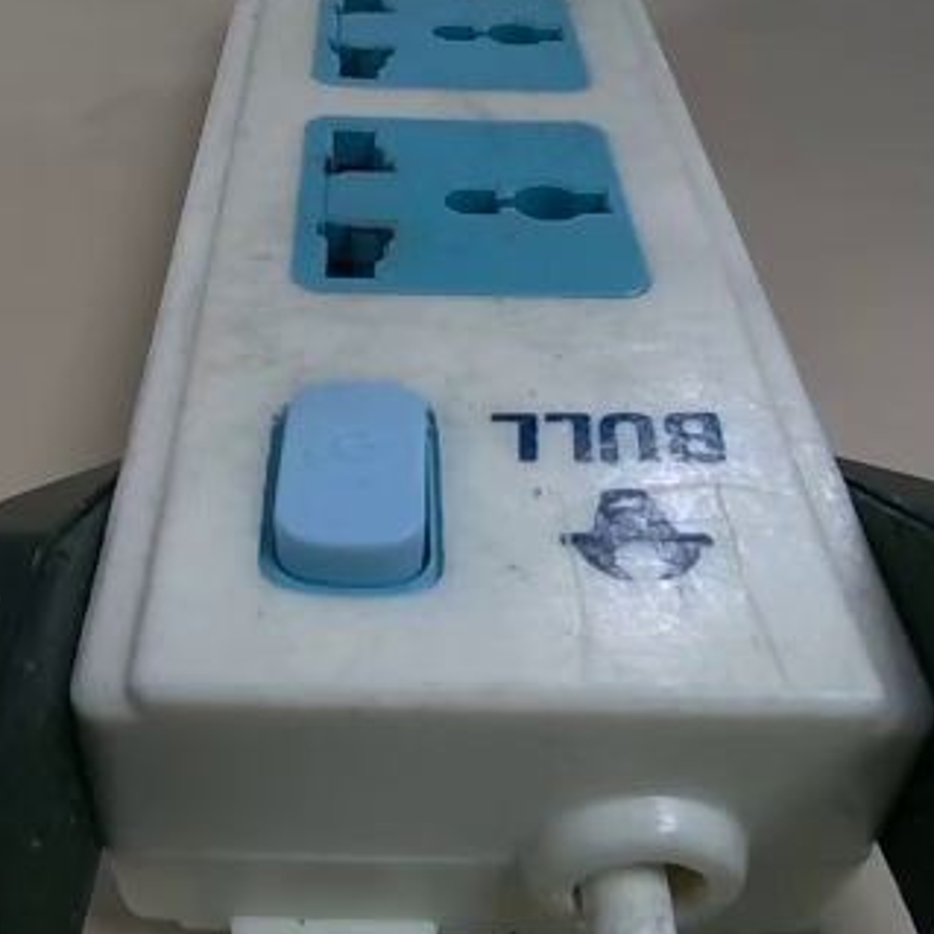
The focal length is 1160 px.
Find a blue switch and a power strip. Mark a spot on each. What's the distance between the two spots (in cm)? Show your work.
Blue switch: at (355, 467), depth ≈ 8.3 cm
Power strip: at (490, 607), depth ≈ 7.8 cm
Offset in the image plane ≈ 1.3 cm
Depth offset = 8.3 - 7.8 = 0.5 cm
Straight-line distance = sqrt(offset in the image plane^2 + depth offset^2) = sqrt(1.3^2 + 0.5^2) = 1.4 cm
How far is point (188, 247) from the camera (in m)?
0.110
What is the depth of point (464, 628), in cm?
7.7
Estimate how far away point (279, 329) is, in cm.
10.0
